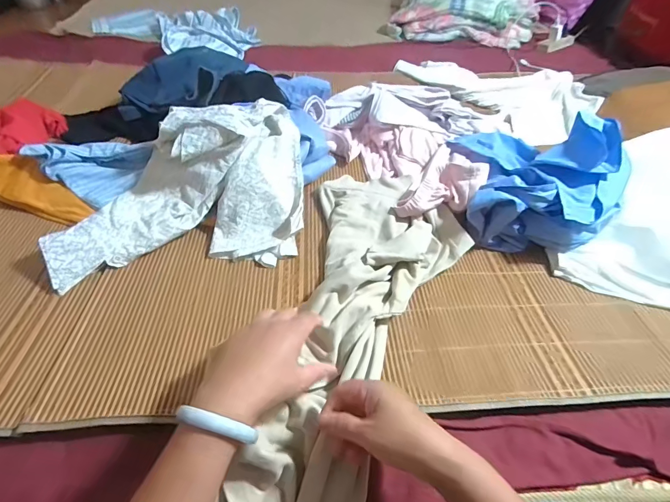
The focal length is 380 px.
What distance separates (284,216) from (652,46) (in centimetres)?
141.6

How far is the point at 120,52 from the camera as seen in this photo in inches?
48.55

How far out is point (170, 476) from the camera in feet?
0.97

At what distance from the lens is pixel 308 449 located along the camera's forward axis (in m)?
0.40

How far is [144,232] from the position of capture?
0.59m

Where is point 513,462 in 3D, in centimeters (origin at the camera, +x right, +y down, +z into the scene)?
(20.5, 24.4, 43.5)

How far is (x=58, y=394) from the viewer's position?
0.46 meters

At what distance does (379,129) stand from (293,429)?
2.200ft

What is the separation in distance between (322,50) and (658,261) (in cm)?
112.1

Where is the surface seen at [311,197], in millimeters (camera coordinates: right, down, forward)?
(-45, -105, 741)

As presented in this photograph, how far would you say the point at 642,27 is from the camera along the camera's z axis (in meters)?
1.26

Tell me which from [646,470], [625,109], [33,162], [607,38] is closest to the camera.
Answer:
[646,470]

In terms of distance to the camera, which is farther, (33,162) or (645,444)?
(33,162)

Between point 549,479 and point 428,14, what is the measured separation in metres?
1.40

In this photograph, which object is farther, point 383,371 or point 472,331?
point 472,331

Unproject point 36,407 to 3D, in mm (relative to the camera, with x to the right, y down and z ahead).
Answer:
(-341, 179, 433)

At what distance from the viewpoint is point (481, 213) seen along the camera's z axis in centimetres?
63.1

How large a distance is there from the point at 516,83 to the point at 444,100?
0.34 meters

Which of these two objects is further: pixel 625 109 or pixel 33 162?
pixel 625 109

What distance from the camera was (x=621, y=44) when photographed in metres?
1.34

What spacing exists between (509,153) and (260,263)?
553 mm

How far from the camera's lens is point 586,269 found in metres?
0.60

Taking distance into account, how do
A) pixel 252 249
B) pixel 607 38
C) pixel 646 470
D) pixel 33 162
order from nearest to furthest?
pixel 646 470
pixel 252 249
pixel 33 162
pixel 607 38
